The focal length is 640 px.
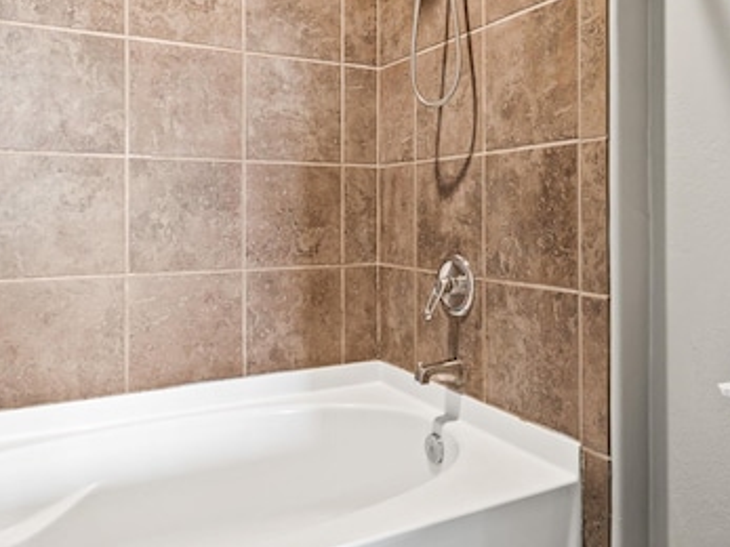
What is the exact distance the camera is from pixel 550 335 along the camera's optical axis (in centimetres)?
134

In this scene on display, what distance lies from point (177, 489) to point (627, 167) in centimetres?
127

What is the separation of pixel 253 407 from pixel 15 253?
696mm

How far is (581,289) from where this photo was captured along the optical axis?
126 centimetres

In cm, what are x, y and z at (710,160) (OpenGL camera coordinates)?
(61, 20, -110)

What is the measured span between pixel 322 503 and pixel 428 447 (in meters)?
0.36

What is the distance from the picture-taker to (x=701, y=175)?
1120 mm

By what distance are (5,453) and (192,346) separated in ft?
1.52

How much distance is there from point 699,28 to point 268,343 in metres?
1.30

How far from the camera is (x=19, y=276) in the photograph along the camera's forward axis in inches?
60.6

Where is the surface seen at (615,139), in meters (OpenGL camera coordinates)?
(0.47, 0.25, -1.17)

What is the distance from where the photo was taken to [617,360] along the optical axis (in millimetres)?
1210

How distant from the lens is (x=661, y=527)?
1259mm

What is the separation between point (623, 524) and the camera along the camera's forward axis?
124 centimetres

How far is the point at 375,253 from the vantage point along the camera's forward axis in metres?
1.95

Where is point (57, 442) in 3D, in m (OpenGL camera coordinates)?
(-0.69, -0.38, -1.53)

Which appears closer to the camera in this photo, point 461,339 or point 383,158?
point 461,339

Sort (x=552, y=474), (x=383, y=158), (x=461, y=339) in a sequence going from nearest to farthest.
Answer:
(x=552, y=474) < (x=461, y=339) < (x=383, y=158)

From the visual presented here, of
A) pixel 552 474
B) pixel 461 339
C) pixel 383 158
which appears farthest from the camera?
pixel 383 158

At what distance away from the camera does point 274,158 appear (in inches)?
70.2

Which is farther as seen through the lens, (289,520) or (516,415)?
(289,520)

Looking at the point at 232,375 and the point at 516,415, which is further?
the point at 232,375

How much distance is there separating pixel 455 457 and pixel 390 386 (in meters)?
0.46
